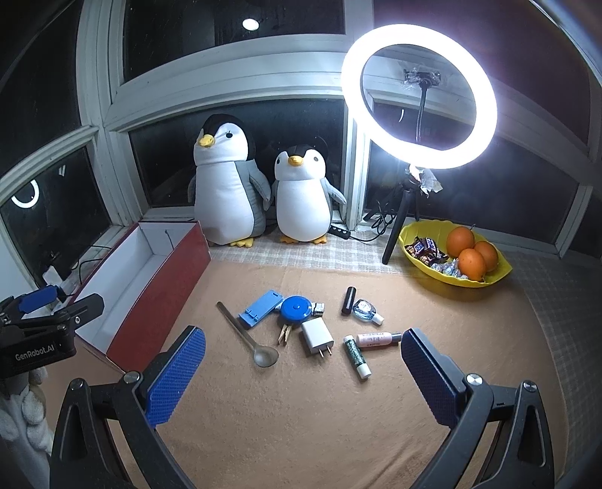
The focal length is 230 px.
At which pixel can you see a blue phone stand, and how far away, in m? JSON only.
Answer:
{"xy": [260, 307], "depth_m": 0.386}

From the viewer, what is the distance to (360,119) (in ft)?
1.151

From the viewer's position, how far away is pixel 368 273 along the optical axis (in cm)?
45.6

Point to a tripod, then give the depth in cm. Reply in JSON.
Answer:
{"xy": [406, 205], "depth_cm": 42.7}

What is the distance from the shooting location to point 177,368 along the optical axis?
79 millimetres

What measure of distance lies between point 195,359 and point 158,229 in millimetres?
466

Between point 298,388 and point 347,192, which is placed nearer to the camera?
point 298,388

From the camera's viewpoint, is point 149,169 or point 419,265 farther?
point 149,169

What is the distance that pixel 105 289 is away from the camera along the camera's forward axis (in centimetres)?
35.7

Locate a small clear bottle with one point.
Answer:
[367,311]

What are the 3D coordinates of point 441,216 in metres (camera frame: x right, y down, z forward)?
(0.392, -0.124, 0.563)

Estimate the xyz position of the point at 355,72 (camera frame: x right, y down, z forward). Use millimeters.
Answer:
(86, -306, 277)

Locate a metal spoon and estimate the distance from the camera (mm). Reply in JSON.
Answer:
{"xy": [248, 337], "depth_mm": 347}

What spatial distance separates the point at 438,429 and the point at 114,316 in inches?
24.32

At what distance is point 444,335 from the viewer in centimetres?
33.4

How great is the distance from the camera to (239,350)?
33.4 centimetres

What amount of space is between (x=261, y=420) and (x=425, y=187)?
1.643 ft

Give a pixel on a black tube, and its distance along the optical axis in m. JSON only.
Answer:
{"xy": [349, 300], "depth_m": 0.390}

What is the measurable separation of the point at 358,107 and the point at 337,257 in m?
0.309

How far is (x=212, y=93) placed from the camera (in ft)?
1.229

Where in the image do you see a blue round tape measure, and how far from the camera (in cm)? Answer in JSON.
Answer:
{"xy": [298, 309], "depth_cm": 36.5}

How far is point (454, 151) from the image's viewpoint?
0.945 ft

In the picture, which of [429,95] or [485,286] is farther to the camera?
[485,286]
